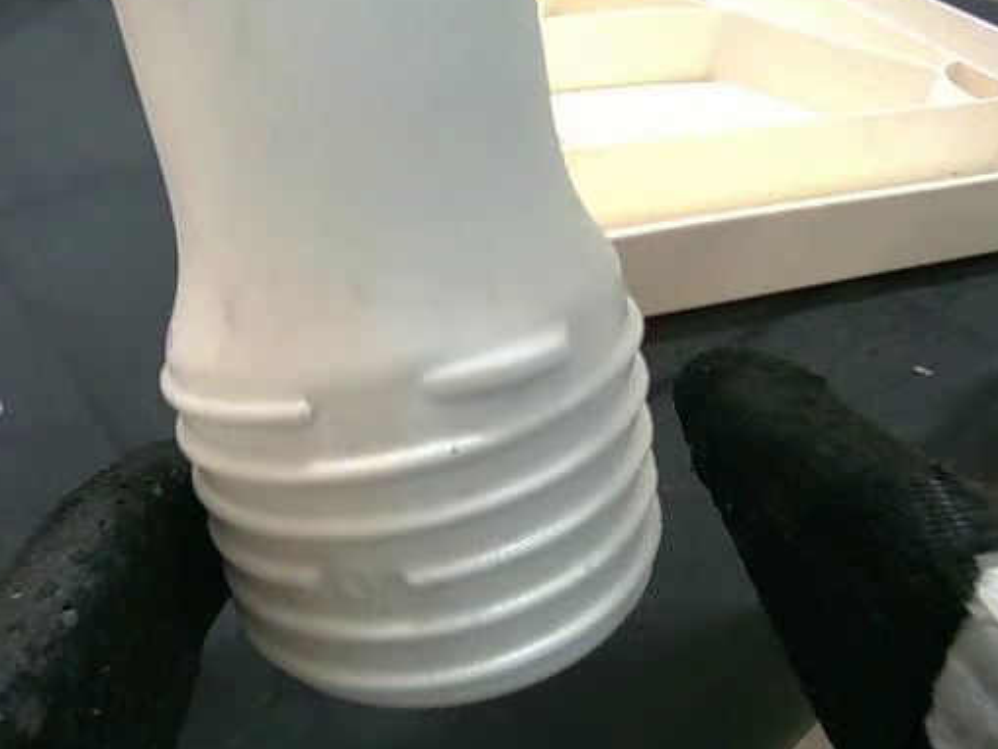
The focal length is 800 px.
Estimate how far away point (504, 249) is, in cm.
7.2
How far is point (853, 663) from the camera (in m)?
0.068
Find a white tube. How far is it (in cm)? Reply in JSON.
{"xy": [404, 379], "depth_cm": 6.9}
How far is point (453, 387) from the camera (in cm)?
6.8
